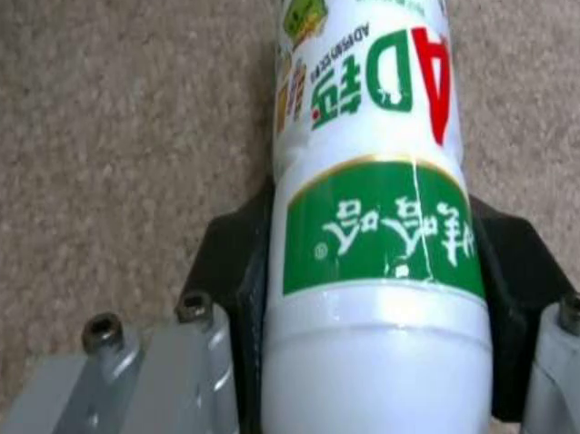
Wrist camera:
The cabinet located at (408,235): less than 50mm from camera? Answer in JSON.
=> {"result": null}
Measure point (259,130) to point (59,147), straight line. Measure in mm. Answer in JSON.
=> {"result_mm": 58}
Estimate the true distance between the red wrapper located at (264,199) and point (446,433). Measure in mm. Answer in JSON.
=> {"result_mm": null}
